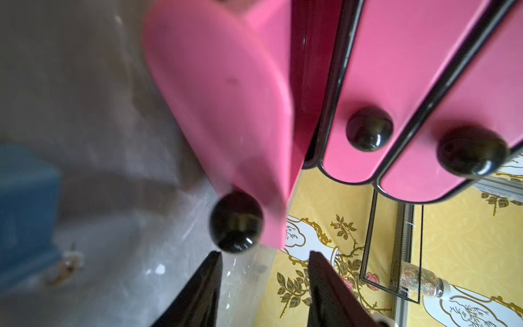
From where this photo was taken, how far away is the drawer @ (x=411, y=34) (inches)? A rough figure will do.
About 4 inches
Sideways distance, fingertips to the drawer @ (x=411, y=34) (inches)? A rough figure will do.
3 inches to the right
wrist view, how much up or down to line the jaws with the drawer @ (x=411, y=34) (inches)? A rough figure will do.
4 inches up
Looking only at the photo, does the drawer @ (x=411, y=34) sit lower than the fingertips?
No
